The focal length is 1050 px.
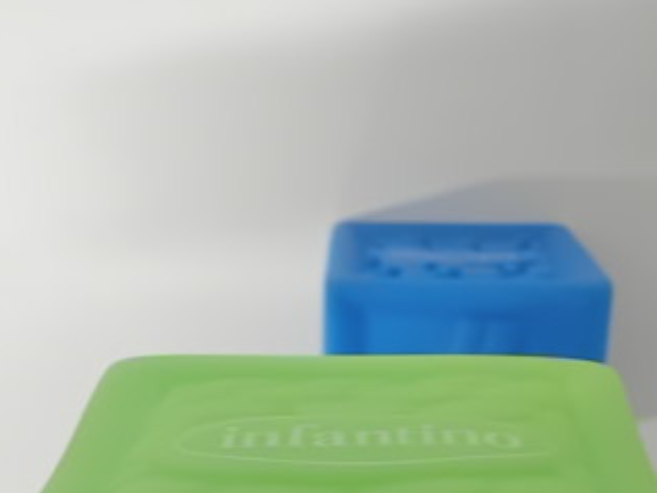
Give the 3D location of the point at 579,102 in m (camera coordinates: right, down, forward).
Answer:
(0.055, -0.032, 0.233)

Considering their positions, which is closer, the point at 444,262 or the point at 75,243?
the point at 444,262

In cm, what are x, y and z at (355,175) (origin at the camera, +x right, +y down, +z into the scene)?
(0.6, -1.6, 23.9)

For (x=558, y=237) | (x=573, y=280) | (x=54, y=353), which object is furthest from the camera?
(x=54, y=353)

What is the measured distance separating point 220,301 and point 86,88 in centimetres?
5.6

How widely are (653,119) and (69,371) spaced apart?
147 millimetres

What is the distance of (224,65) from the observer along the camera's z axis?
0.235 m

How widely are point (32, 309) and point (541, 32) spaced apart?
0.432 feet

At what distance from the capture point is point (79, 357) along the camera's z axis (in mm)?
250

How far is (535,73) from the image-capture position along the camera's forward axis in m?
0.232

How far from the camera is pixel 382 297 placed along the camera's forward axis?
0.635 feet

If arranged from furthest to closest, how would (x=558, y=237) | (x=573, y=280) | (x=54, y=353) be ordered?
(x=54, y=353) > (x=558, y=237) > (x=573, y=280)

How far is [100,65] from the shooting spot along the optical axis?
0.236 meters

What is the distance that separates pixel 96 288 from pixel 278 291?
0.139ft

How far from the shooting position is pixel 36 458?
25.6 cm

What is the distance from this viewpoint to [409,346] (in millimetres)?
196

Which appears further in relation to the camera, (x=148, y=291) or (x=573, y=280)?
(x=148, y=291)

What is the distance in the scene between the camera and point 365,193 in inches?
9.43

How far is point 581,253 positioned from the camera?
8.34 inches

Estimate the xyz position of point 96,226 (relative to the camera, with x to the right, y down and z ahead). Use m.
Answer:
(-0.053, -0.004, 0.243)

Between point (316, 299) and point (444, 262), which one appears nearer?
point (444, 262)
